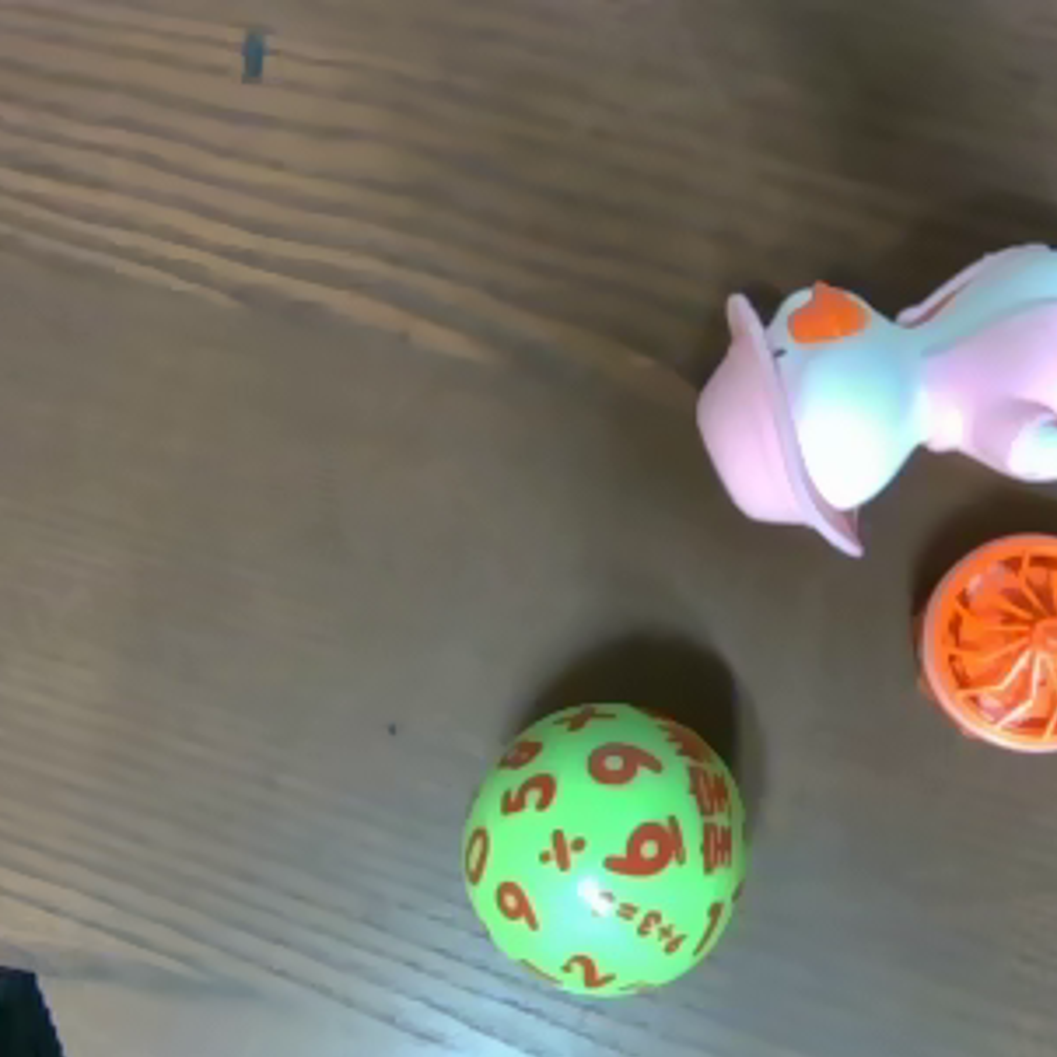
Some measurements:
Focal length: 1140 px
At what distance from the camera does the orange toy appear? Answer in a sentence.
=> I'd estimate 26.9 cm.
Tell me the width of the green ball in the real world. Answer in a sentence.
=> My estimate is 6.1 cm.
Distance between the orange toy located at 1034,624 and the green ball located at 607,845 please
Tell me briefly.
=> Looks like 11.7 cm.
